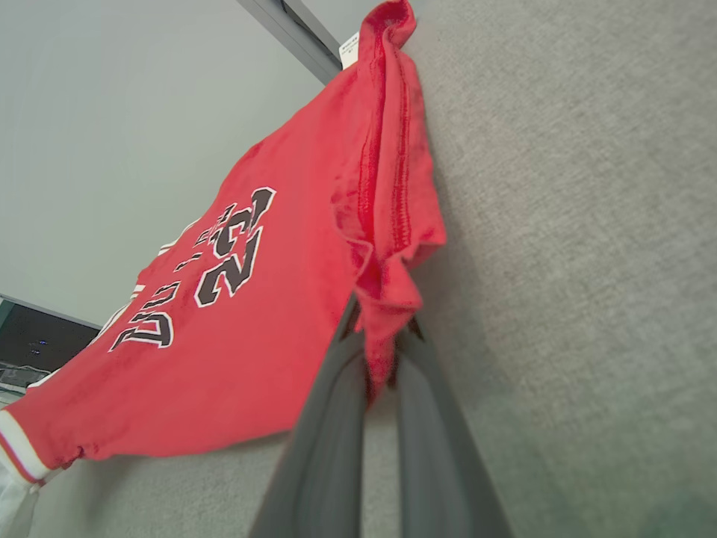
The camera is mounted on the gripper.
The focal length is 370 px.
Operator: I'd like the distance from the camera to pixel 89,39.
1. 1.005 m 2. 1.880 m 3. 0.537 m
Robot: 3.
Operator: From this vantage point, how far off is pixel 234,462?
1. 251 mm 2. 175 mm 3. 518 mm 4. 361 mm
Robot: 2.
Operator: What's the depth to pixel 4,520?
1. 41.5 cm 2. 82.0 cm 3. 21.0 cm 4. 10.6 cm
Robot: 3.
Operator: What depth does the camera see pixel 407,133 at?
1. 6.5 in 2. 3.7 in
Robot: 1.
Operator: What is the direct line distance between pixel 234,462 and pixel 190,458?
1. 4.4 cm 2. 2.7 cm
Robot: 1.
